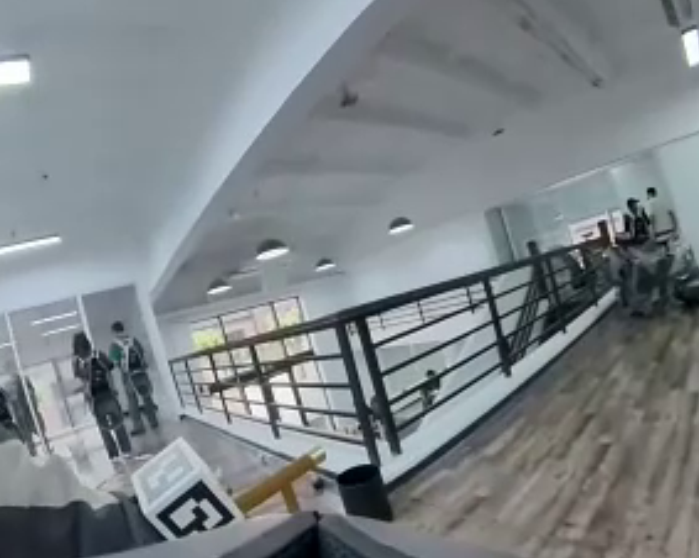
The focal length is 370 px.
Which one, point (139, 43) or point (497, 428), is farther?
point (139, 43)

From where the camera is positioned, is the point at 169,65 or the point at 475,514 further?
the point at 169,65

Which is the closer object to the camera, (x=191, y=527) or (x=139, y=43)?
(x=191, y=527)

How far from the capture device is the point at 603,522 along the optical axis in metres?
1.069

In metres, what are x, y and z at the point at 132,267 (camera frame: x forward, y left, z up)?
(5.066, 3.244, 0.230)

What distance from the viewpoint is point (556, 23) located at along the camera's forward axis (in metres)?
3.528

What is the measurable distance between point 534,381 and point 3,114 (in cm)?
531.9

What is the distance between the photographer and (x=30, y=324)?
164.57 inches

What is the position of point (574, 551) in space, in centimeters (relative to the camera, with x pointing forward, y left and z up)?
(98.0, -80.1, -91.1)

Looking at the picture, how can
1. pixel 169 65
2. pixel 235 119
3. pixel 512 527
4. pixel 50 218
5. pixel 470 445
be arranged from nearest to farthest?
pixel 512 527, pixel 470 445, pixel 235 119, pixel 169 65, pixel 50 218

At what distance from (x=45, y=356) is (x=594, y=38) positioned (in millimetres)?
8346

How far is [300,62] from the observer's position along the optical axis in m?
1.752

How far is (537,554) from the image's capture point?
1036 mm

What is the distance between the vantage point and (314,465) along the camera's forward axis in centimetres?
56.4

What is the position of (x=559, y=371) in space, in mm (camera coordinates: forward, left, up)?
(2895, -1800, -748)

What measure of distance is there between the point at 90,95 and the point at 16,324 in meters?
3.474

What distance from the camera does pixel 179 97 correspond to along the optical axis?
3308mm

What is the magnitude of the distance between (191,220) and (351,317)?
2.122m

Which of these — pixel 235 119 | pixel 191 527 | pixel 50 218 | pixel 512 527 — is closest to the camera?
pixel 191 527

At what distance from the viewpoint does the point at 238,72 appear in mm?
2352

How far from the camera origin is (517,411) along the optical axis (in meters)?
2.389

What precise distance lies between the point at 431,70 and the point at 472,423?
3.965m

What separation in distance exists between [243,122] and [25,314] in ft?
14.837
